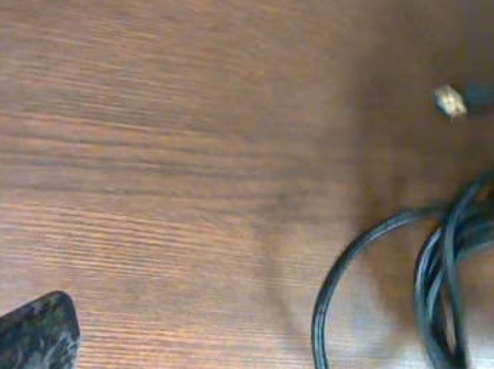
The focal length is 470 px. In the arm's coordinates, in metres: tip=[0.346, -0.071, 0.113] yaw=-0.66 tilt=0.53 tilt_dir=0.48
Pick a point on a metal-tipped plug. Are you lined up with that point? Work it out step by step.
Metal-tipped plug: pixel (447, 97)
Going straight down, the gripper lands at: (244, 237)
Gap right in the image ≈ 0.104 m
Gap up in the image ≈ 0.070 m
Image right, in the arm's axes = (cos(yaw), sin(yaw)) = (cos(-0.66), sin(-0.66)) = (0.790, -0.613)
Image up, in the arm's axes = (-sin(yaw), cos(yaw)) = (0.613, 0.790)
Move = gap right · image right + gap up · image up = 0.104 · (0.790, -0.613) + 0.070 · (0.613, 0.790) = (0.125, -0.008) m
Goal = tip + move = (0.346, -0.071) + (0.125, -0.008) = (0.471, -0.079) m
Length of the move = √(0.125² + (-0.008)²) = 0.125 m
Lined up (within 0.02 m)? 0.125 ≥ 0.02, so no
